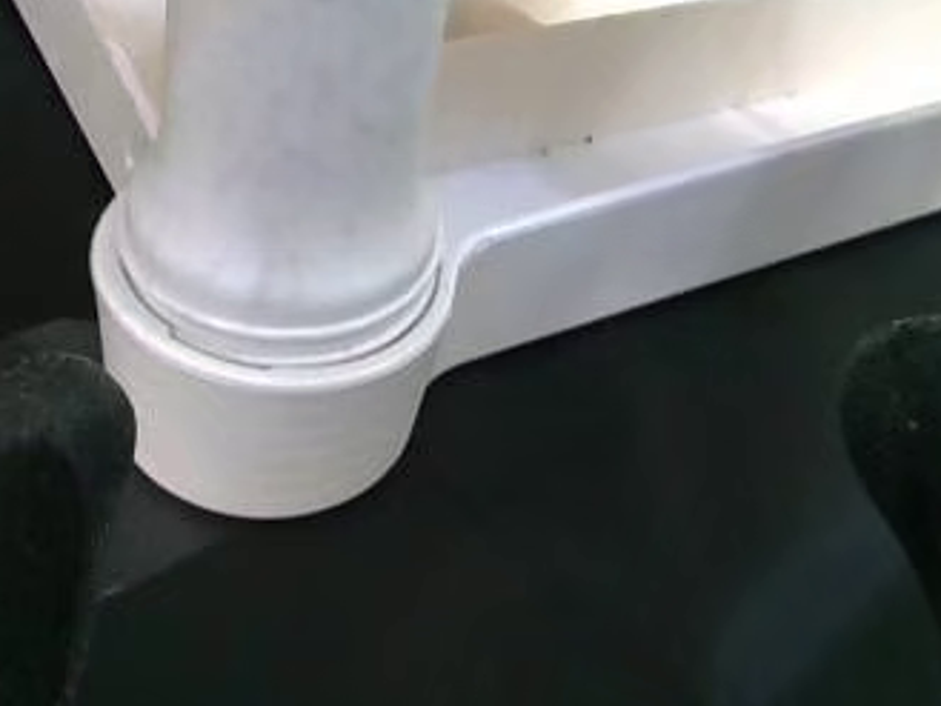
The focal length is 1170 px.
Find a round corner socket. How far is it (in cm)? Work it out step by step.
Location: (247, 441)
Endpoints: (104, 343), (413, 416)
Size in pixels = √((413 − 104)² + (416 − 343)²) = 318 px
Physical size ≈ 5.0 cm
Depth = focal length × physical size ÷ size in pixels = 1170 × 5.0 ÷ 318 = 18.4 cm
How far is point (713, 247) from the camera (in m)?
0.239
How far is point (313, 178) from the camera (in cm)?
15.9
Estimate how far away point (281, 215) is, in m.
0.162
